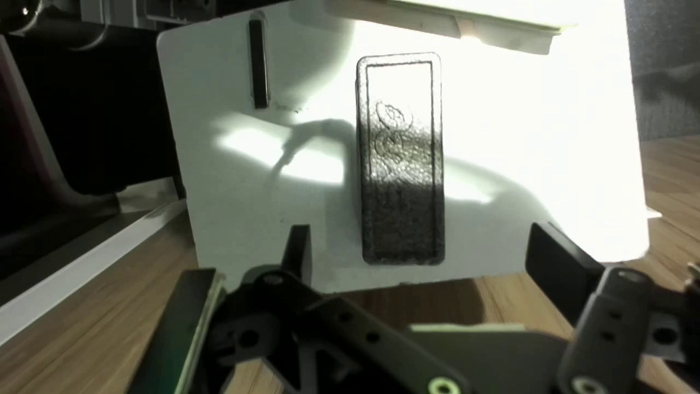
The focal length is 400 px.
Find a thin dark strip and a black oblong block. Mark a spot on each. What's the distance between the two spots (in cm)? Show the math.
Thin dark strip: pixel (260, 63), depth ≈ 27.5 cm
Black oblong block: pixel (402, 164), depth ≈ 25.2 cm
Difference across the image ≈ 11.9 cm
Depth difference = 27.5 - 25.2 = 2.3 cm
Distance = sqrt(difference across the image^2 + depth difference^2) = sqrt(11.9^2 + 2.3^2) = 12.1 cm
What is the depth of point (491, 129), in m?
0.254
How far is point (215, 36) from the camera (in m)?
0.279
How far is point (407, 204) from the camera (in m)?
0.256
